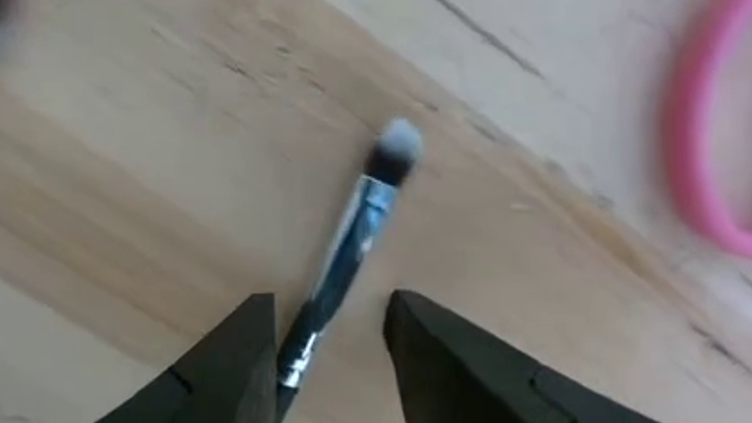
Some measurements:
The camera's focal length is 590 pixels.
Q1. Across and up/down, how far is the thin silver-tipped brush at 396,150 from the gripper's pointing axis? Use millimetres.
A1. 10 mm to the right and 30 mm up

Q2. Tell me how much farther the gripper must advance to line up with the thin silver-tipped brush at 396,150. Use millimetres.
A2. 16 mm

